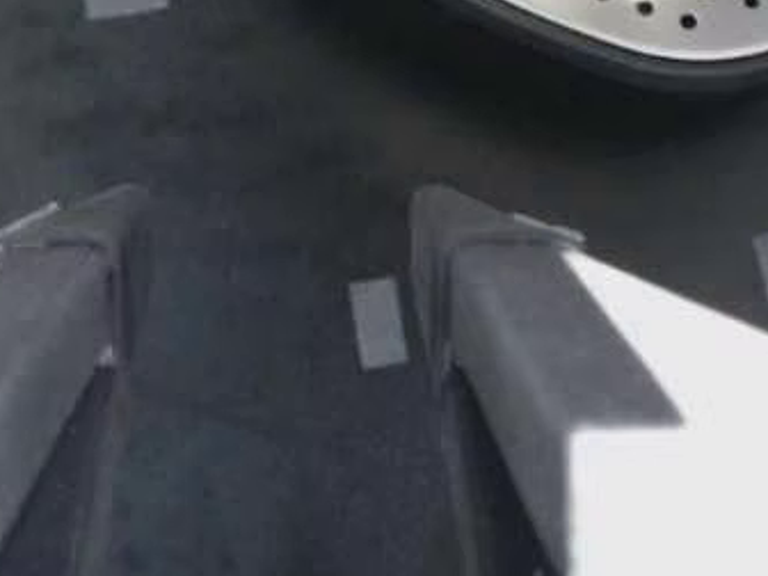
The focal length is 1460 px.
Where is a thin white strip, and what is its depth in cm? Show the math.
Pixel: (376, 300)
Edges: (371, 282), (385, 365)
Apparent size = √((385 − 371)² + (365 − 282)²) = 84 px
Real size ≈ 1.8 cm
Distance from the camera = focal length × real size ÷ apparent size = 1460 × 1.8 ÷ 84 = 31.3 cm
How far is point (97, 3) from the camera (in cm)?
33.6
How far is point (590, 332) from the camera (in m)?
0.083
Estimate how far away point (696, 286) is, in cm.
31.7
